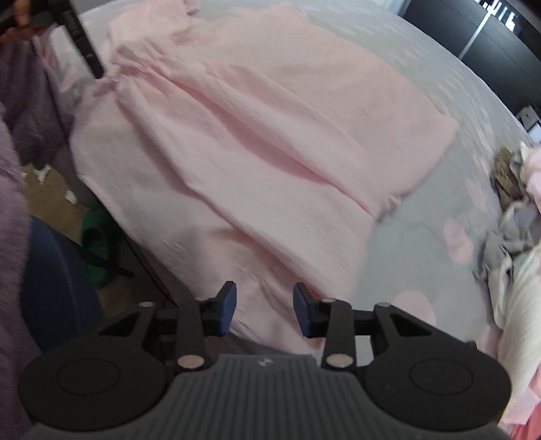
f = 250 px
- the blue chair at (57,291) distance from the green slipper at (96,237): 0.470 meters
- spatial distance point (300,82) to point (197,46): 0.170 meters
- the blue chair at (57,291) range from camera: 0.192 meters
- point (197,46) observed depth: 0.307 meters
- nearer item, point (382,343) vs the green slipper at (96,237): point (382,343)
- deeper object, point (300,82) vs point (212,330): point (300,82)
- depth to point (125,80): 0.236 meters
